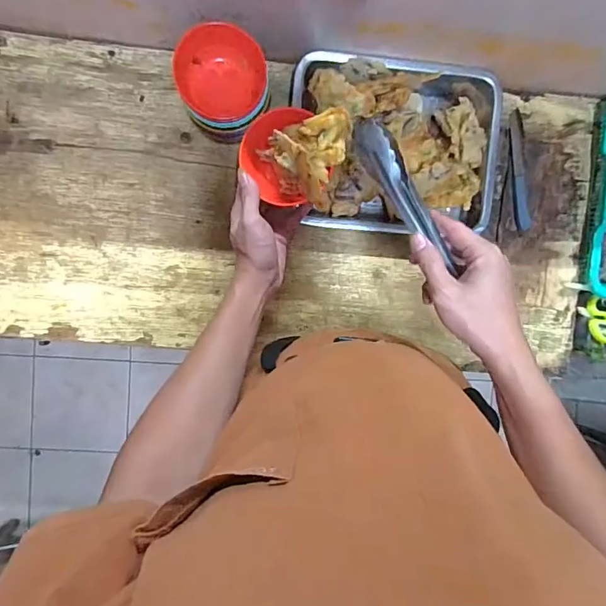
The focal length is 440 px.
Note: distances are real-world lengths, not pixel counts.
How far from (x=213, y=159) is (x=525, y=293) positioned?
0.529 metres

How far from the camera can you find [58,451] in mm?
1421

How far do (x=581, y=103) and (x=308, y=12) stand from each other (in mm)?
452

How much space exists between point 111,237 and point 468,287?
20.38 inches

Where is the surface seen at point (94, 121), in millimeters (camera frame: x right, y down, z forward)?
(-309, -270, 657)

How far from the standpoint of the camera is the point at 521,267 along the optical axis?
2.321ft

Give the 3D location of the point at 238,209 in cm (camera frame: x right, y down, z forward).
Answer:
(-7.5, -10.8, 51.3)

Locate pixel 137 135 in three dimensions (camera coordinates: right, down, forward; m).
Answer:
(-0.248, -0.251, 0.662)

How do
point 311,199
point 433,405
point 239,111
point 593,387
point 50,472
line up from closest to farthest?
point 433,405 < point 311,199 < point 239,111 < point 593,387 < point 50,472

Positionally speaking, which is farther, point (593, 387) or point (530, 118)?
point (593, 387)

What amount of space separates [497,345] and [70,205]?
24.00 inches

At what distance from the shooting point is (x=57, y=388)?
1413mm

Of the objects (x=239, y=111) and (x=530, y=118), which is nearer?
(x=239, y=111)

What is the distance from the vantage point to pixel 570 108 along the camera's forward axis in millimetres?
684

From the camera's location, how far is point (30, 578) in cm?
28.6

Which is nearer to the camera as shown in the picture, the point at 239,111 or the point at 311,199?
the point at 311,199

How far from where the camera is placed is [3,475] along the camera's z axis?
1482 mm

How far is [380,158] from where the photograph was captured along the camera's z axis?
43.2cm

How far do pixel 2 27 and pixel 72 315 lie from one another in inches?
16.70

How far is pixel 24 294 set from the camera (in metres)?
0.660

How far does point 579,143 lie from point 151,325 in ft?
2.340

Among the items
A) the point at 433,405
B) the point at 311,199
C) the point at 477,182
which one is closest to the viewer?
the point at 433,405

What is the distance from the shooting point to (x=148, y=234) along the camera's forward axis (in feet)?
2.184
